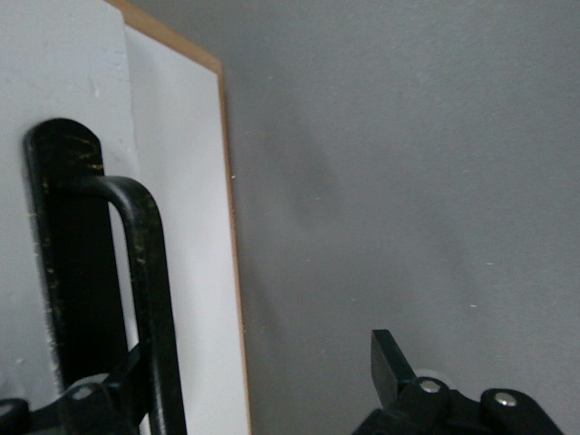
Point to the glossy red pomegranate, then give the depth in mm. I can't spot any glossy red pomegranate.
Locate the handle and estimate the distance from the camera (mm). <146, 272>, 119 mm
